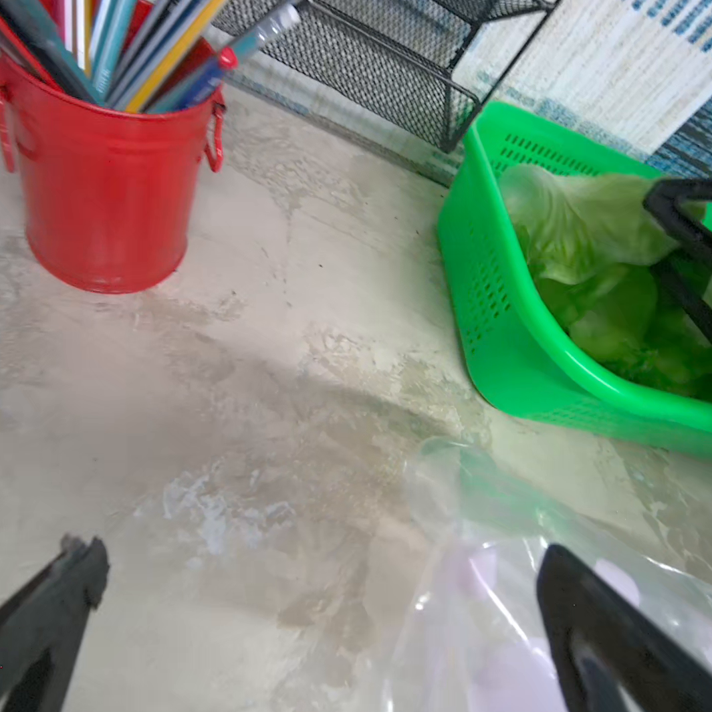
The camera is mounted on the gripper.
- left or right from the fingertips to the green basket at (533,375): Right.
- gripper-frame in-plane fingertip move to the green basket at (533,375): 0.126 m to the right, 0.064 m down.
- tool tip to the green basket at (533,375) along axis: 0.157 m.
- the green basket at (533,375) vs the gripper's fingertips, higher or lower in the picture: Higher.
